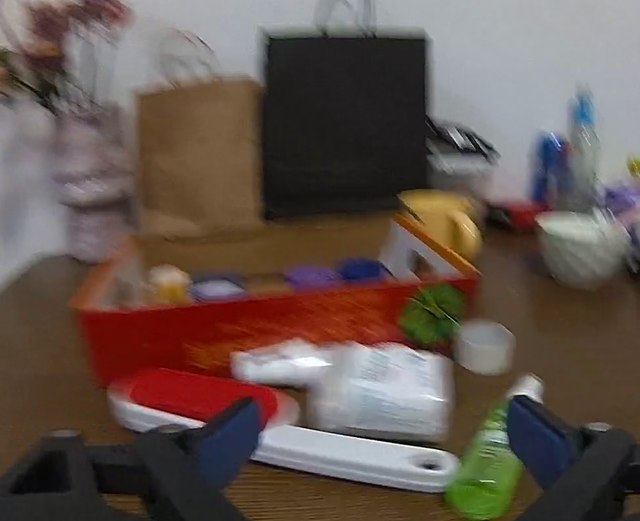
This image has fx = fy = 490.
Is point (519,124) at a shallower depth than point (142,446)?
no

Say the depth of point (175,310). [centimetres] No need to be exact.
The camera is 36 cm from point (175,310).

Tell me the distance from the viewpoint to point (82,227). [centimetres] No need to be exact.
Around 71 cm.

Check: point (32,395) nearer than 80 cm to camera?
yes

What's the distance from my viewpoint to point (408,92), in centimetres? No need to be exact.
Looks like 70 cm.

